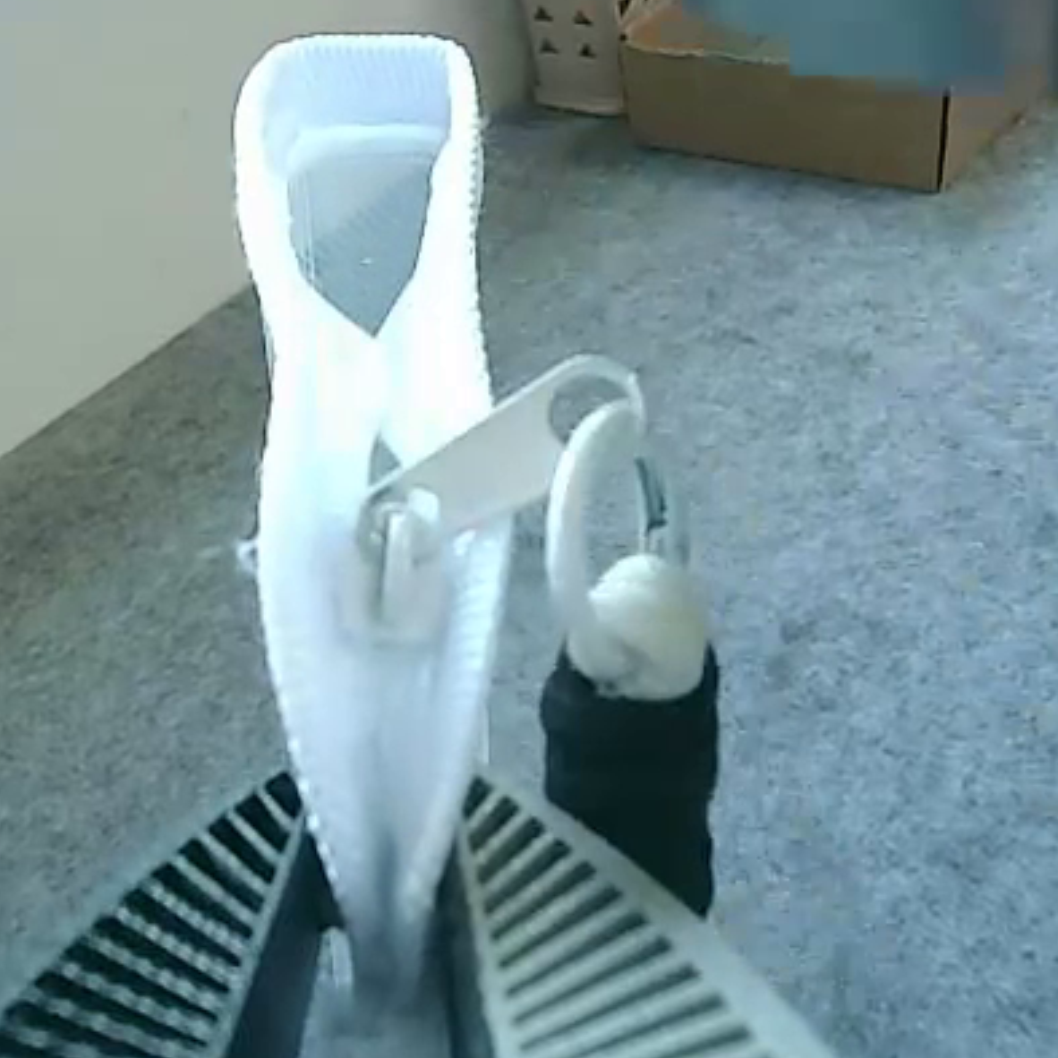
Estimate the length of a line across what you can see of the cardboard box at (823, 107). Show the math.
True size ≈ 21.6 cm
Edge pixels: (623, 67), (989, 141)
Size in pixels = √((989 - 623)² + (141 - 67)²) = 373 px
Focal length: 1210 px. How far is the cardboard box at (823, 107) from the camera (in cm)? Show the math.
Depth = focal length × true size / size in pixels = 1210 × 21.6 / 373 = 70.1 cm
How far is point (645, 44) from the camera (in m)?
0.754
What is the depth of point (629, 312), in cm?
61.1
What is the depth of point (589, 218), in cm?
68.7
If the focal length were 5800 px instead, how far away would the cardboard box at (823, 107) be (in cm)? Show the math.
Depth = focal length × true size / size in pixels = 5800 × 21.6 / 373 = 335.9 cm
